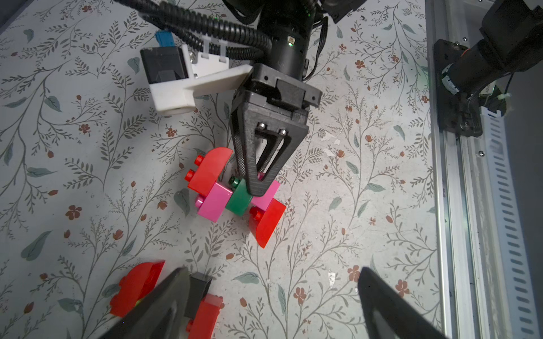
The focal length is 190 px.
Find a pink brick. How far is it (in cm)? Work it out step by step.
Position in the image: (212, 207)
Edge pixels: (203, 216), (221, 184)
Apparent size = √((221 − 203)² + (216 − 184)²) = 37 px
Actual size ≈ 3.3 cm
Distance from the camera = focal length × actual size ÷ apparent size = 190 × 3.3 ÷ 37 = 16.9 cm
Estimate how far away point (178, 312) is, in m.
0.09
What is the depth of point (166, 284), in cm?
7.9
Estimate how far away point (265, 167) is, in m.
0.20
